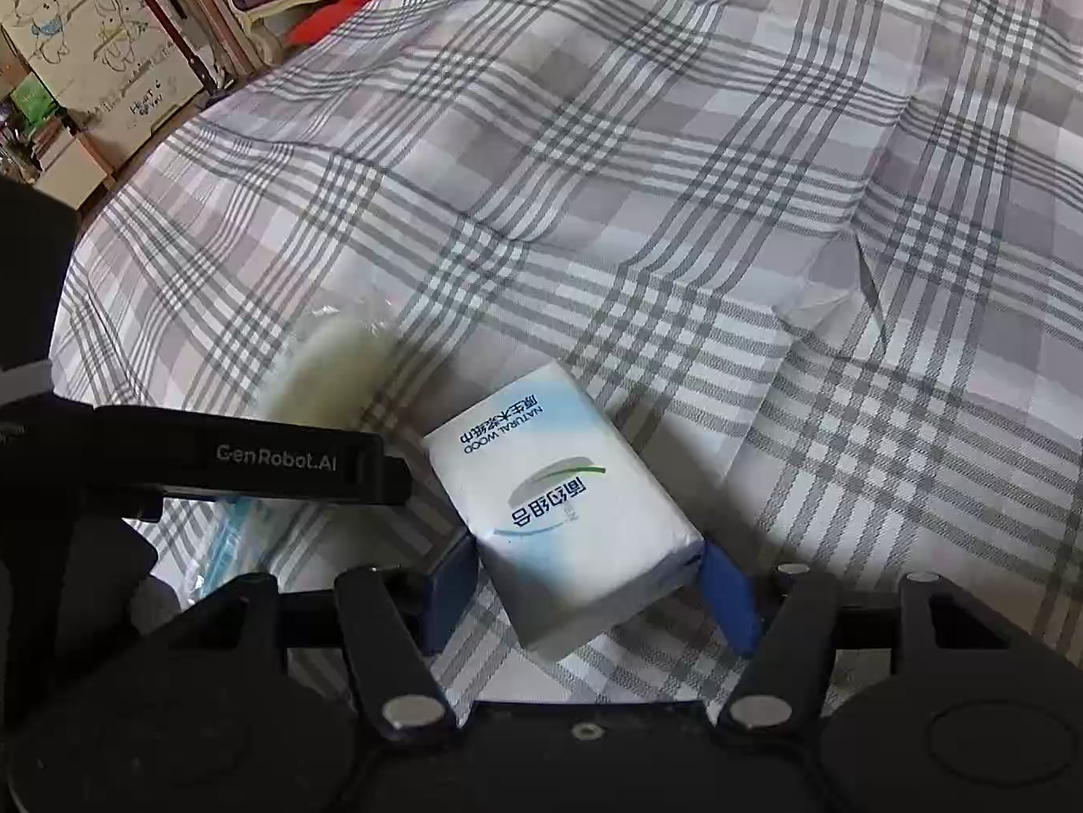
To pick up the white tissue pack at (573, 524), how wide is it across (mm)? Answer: 42 millimetres
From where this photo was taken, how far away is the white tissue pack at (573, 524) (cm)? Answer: 12.8 centimetres
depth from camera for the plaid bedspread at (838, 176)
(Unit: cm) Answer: 23.4 centimetres
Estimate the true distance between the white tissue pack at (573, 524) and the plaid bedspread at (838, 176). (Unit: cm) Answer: 19.9 centimetres
